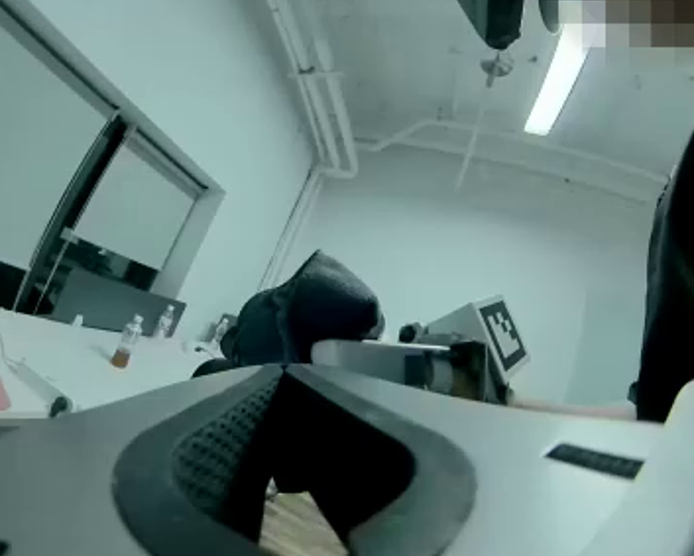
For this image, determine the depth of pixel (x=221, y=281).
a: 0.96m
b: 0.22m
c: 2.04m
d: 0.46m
c

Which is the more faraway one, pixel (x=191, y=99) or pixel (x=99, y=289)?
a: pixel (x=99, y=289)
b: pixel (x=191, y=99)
b

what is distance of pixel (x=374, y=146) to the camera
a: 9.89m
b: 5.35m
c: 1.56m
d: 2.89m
d

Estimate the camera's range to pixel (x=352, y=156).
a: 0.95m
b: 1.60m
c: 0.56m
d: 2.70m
d

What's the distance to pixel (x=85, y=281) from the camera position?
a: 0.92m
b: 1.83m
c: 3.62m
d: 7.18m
a

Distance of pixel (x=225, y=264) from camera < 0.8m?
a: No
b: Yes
a

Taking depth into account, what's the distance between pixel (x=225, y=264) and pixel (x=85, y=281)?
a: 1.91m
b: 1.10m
b

